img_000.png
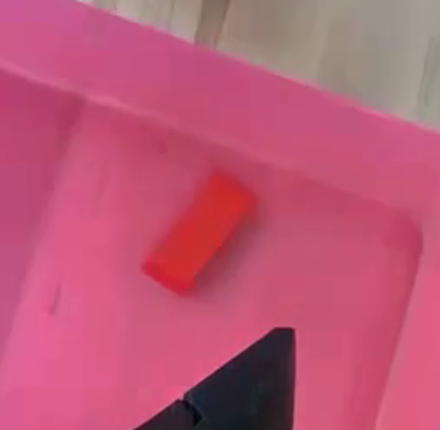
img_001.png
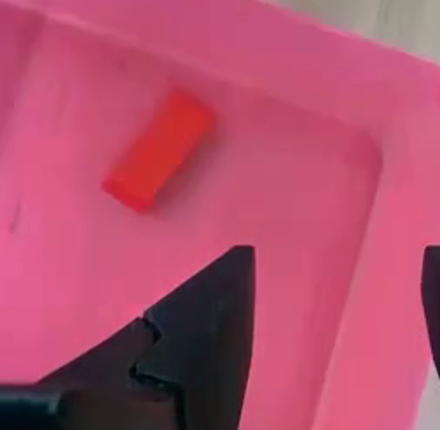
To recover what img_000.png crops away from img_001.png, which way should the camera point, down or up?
Down

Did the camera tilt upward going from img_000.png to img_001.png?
No

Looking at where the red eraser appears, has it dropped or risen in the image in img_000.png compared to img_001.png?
Dropped

